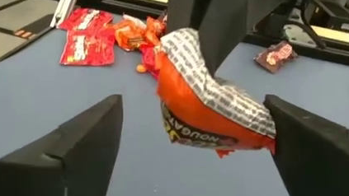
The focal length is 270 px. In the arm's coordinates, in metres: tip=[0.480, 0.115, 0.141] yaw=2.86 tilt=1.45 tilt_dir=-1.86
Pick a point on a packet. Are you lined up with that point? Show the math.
Packet: at (208, 107)
Going straight down, the gripper lands at: (194, 105)
Error right in the picture: about 0.000 m
Error up in the picture: about -0.022 m
Picture right, in the arm's axes = (cos(yaw), sin(yaw)) = (cos(2.86), sin(2.86)) = (-0.961, 0.278)
Picture up, in the arm's axes = (-sin(yaw), cos(yaw)) = (-0.278, -0.961)
Move = error right * picture right + error up * picture up = 0.000 * (-0.961, 0.278) + (-0.022) * (-0.278, -0.961) = (0.006, 0.021) m
Goal = tip + move = (0.480, 0.115) + (0.006, 0.021) = (0.486, 0.136) m
Length of the move = sqrt(0.006^2 + 0.021^2) = 0.022 m
Lined up (within 0.02 m)? 0.022 >= 0.02, so no
